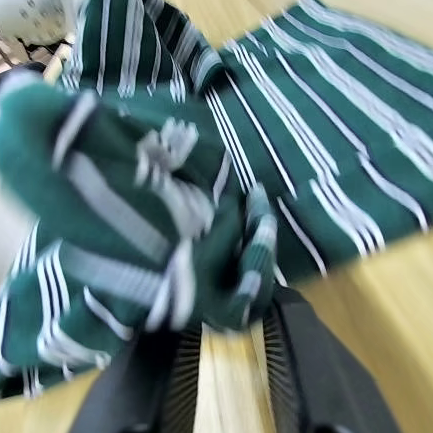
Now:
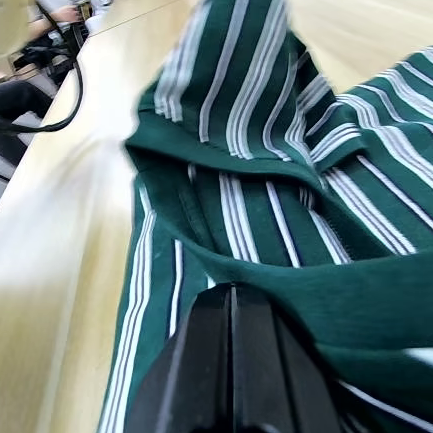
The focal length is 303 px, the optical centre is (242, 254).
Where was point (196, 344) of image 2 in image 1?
on the gripper
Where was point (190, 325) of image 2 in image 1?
on the gripper
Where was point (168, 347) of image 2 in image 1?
on the gripper
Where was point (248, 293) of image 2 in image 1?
moved
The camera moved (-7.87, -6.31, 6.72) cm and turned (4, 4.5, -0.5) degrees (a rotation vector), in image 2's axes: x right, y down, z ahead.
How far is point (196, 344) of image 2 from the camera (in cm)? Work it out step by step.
Same point in image 1: it moves with the camera, so can't triangulate
Depth ≈ 6.2 cm
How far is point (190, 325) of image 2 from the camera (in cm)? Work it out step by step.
Same point in image 1: it moves with the camera, so can't triangulate
Depth ≈ 6.7 cm
